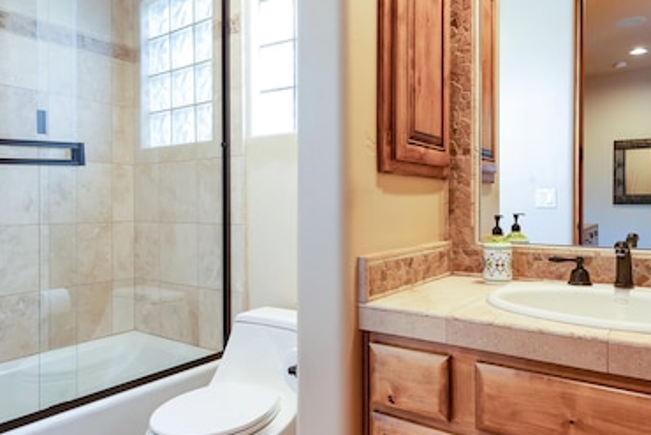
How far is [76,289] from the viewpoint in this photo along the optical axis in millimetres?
2486

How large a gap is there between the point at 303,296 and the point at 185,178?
1614 mm

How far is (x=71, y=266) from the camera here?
248 centimetres

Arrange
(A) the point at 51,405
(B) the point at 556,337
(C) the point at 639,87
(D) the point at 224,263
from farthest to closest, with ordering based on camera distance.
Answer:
(D) the point at 224,263 → (A) the point at 51,405 → (C) the point at 639,87 → (B) the point at 556,337

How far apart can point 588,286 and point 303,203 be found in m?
0.82

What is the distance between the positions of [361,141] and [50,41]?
2.11m

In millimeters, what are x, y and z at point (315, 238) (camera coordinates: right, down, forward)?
(-19, 48, 1067)

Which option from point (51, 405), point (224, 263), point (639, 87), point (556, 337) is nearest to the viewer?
point (556, 337)

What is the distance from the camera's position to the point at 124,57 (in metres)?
2.67

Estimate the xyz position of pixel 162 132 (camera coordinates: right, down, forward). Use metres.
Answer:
(-0.91, -0.48, 2.62)

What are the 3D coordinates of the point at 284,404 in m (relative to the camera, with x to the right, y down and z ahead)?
(-0.15, 0.68, 1.71)

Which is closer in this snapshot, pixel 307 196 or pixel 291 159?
pixel 307 196

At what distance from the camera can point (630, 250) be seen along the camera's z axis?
1.21 metres

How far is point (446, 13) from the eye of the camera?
1.38 metres

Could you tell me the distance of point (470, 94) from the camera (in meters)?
1.42

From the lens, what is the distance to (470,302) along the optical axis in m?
1.08

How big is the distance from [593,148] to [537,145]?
162 millimetres

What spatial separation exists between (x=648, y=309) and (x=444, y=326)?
567 mm

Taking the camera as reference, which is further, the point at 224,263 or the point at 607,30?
the point at 224,263

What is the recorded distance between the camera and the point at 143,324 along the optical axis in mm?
2610

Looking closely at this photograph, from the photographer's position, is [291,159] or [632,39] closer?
[632,39]

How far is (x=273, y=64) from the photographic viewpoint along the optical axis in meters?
2.14

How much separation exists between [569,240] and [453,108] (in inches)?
21.0
